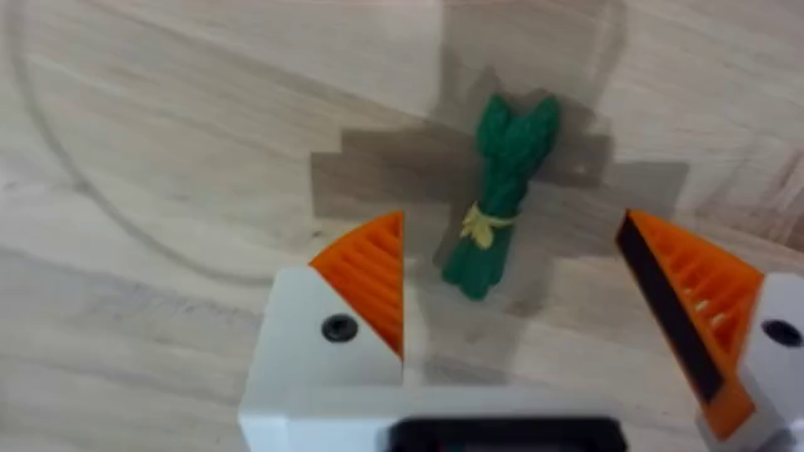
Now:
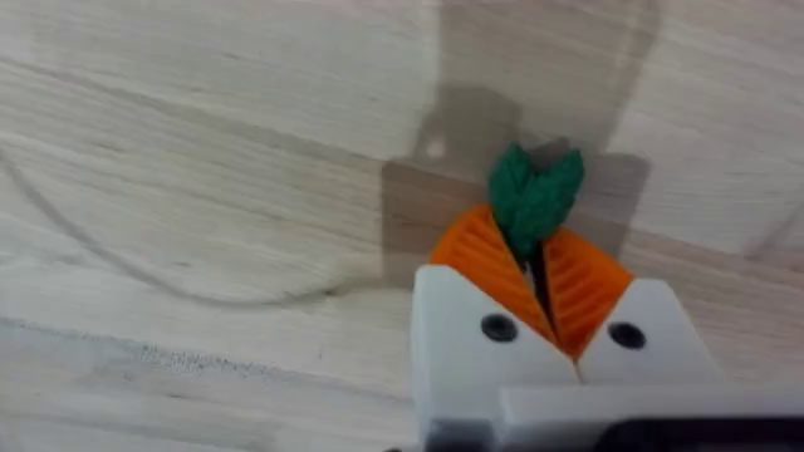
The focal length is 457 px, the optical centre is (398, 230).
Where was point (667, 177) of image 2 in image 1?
[624, 133]
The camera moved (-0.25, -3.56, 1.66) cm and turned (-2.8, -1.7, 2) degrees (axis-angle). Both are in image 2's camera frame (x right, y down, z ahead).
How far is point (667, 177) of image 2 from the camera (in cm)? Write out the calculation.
In image 1: (624, 133)
Lens distortion: small
Without the rotation = (624, 133) rotated by (2.8, 1.7, -2) degrees = (640, 99)
Parallax in y = 99 − 177 = -78 px
Pixels from centre = 99 − 230 = -131 px
Depth = (focal length × move down − pixels from centre × move ahead) / parallax = (457 × (-3.56) − (-131) × 1.66) / (-78) = (-1626.92 − (-217.46)) / (-78) = -1409.46 / (-78) = 18.1 cm
